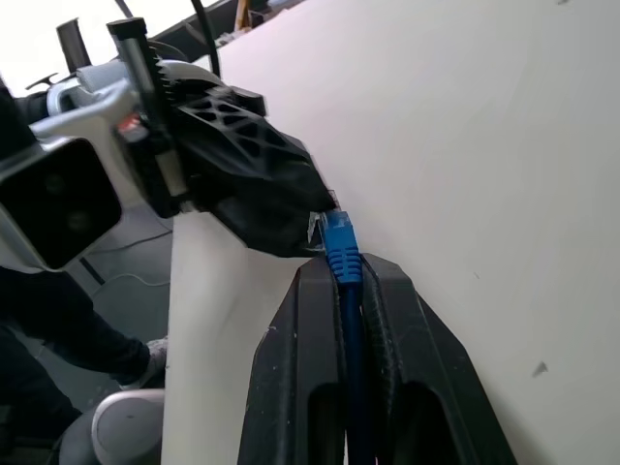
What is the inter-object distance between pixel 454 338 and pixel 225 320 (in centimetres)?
18.1

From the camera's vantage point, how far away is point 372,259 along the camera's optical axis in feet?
0.293

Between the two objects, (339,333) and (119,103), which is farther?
(119,103)

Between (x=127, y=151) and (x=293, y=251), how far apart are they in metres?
0.075

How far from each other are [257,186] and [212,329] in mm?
138

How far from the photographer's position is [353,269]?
0.283 feet

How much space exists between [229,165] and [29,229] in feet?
0.230

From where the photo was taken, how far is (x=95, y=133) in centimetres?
15.0

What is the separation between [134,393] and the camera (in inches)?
13.94

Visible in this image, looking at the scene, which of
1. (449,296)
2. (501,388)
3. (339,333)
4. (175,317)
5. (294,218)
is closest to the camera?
(339,333)

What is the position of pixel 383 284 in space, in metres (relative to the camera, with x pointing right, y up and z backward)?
(0.015, -0.010, -0.076)

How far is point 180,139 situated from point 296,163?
2.03 inches

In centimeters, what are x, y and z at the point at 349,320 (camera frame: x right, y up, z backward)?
(0.9, -1.8, -7.7)

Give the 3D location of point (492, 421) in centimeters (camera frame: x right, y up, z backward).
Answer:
(2.8, -2.8, -5.6)

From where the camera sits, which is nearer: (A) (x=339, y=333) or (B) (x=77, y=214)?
(A) (x=339, y=333)

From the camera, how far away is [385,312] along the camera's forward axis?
70mm

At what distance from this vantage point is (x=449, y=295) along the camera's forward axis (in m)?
0.175

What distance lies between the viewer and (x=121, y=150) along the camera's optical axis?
151mm

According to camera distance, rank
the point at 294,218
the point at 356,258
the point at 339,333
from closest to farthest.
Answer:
the point at 339,333 → the point at 356,258 → the point at 294,218

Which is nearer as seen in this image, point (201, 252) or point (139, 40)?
point (139, 40)

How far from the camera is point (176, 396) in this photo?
20.5 centimetres

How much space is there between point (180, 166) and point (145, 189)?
0.65 inches

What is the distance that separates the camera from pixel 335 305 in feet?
0.231
